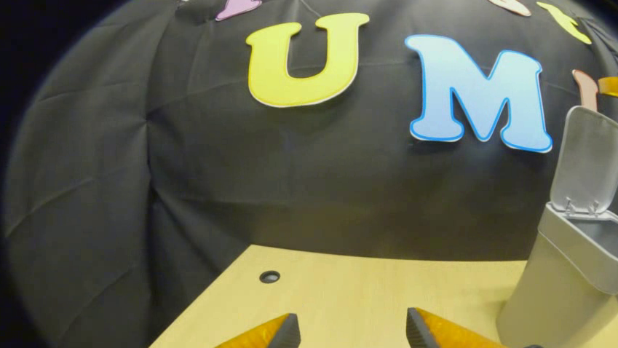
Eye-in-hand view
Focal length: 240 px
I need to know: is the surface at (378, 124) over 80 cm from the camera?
Nope
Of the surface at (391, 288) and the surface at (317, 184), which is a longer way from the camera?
The surface at (317, 184) is deeper.
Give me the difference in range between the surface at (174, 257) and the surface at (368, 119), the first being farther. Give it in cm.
Approximately 28.8 cm.
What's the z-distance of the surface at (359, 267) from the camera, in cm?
That's 56.4 cm.
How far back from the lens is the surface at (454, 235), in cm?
48.9 cm, roughly.
